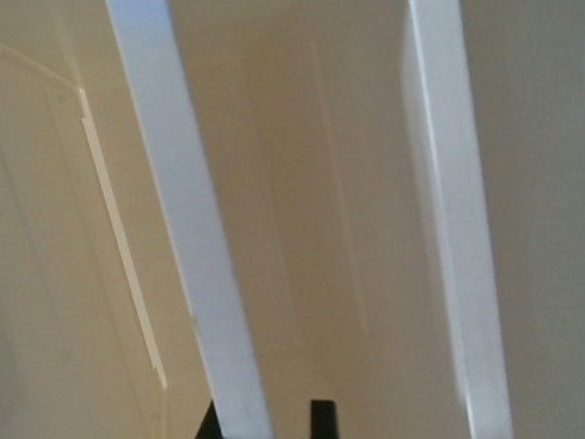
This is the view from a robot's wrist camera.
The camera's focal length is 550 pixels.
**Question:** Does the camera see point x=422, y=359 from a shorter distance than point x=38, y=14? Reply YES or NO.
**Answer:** YES.

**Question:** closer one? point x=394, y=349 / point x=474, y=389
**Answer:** That would be point x=474, y=389.

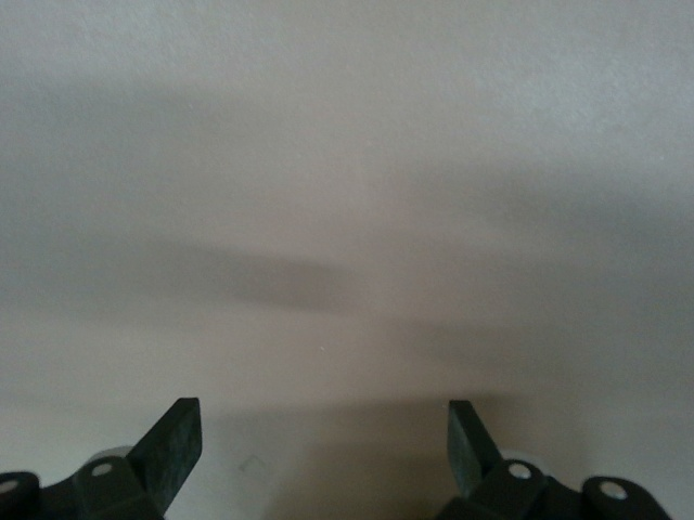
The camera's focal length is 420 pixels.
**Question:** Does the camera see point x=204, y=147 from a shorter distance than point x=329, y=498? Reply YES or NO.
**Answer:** YES.

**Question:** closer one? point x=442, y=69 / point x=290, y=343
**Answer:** That would be point x=442, y=69.

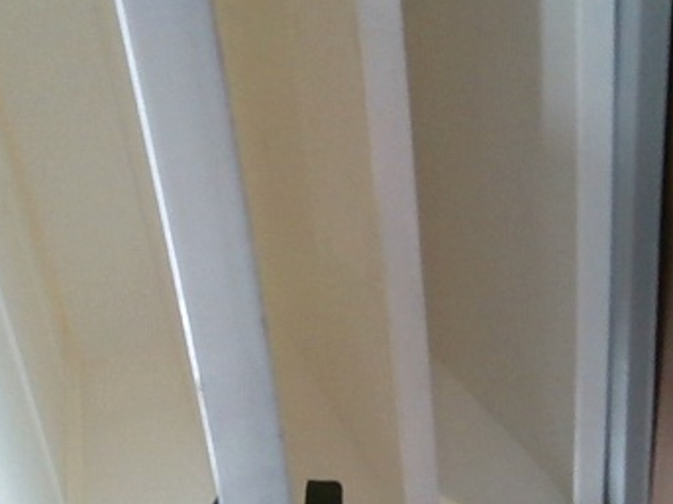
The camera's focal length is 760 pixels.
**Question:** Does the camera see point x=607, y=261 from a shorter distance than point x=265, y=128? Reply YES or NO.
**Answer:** YES.

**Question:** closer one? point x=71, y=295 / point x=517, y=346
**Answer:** That would be point x=517, y=346.

